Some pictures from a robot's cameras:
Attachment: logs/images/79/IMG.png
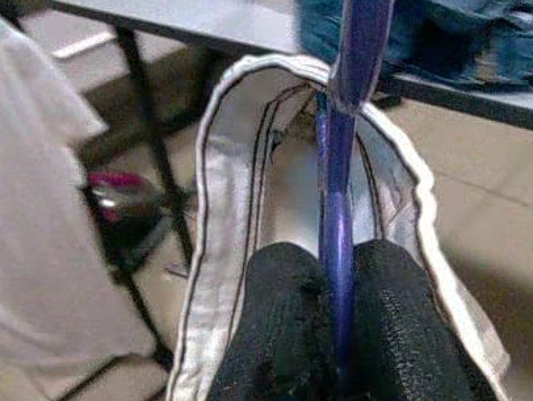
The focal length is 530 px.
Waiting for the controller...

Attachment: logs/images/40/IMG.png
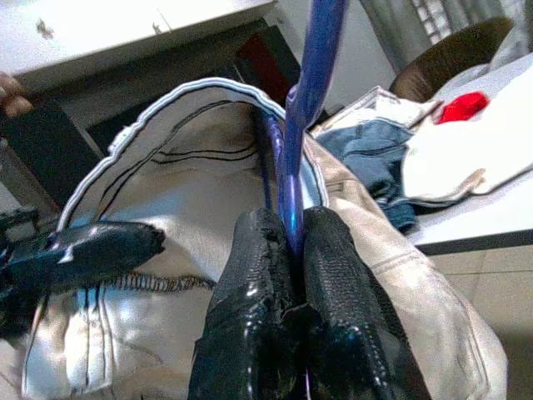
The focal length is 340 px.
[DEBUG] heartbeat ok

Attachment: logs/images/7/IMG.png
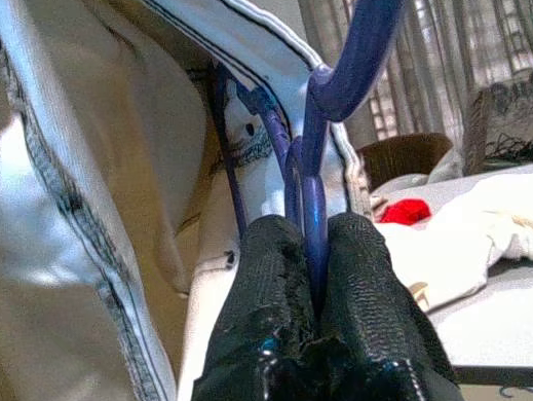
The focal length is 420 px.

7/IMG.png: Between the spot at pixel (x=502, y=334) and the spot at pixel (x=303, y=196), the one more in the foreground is the spot at pixel (x=303, y=196).
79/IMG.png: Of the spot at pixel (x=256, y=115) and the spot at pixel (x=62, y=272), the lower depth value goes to the spot at pixel (x=256, y=115).
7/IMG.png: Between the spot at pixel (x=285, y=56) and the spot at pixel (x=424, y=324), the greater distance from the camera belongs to the spot at pixel (x=285, y=56).
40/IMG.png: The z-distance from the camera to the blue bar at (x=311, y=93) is 0.068 metres.
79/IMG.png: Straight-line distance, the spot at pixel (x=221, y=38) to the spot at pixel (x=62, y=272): 0.464 metres.
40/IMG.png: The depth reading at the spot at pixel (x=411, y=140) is 0.427 metres.
